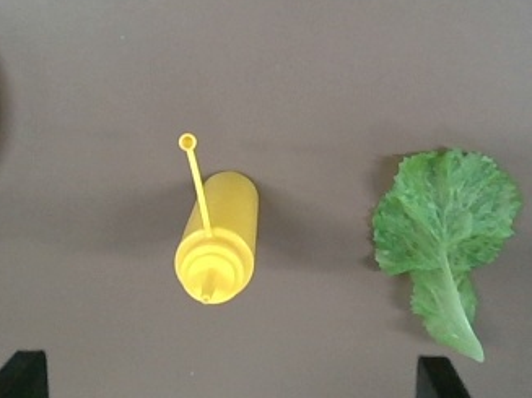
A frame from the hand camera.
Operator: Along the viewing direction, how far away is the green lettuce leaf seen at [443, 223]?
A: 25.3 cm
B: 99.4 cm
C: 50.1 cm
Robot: C
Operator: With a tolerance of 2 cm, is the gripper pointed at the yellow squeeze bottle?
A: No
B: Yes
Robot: A
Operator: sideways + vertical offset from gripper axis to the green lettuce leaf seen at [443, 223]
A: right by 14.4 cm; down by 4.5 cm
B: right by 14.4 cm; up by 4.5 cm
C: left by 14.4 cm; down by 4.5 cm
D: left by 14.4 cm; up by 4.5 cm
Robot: A
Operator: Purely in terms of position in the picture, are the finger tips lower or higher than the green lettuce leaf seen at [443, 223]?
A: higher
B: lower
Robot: B
